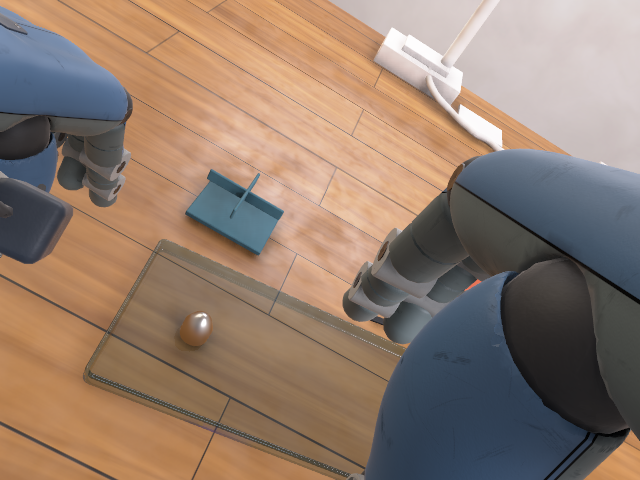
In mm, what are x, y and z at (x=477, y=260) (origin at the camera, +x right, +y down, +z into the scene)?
(51, 7, 169)

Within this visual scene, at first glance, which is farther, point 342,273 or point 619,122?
point 619,122

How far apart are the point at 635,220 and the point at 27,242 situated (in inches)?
5.45

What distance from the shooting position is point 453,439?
11.5 centimetres

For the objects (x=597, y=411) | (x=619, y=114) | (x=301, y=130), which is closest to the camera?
(x=597, y=411)

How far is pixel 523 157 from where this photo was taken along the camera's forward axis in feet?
0.521

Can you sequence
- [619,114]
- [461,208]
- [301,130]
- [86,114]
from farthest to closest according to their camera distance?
[619,114]
[301,130]
[86,114]
[461,208]

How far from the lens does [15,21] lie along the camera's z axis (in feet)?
0.899

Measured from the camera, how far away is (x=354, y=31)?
52.56 inches

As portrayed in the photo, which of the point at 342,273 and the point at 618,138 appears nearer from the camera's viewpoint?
the point at 342,273

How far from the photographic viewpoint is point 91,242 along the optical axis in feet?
1.932

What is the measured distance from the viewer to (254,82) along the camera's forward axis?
0.961m

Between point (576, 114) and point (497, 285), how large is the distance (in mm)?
2457

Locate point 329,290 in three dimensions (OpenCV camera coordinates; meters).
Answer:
(0.013, 0.069, 0.709)

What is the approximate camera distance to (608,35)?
2044 mm

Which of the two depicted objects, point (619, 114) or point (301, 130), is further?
point (619, 114)

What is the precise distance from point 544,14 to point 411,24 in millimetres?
522

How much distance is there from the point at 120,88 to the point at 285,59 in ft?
2.623

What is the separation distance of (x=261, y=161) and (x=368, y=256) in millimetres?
225

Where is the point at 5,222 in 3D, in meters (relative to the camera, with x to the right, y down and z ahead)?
(-0.078, -0.004, 0.129)

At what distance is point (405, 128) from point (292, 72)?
26.8 centimetres

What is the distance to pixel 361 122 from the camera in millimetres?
1048

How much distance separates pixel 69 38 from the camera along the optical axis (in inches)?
31.52
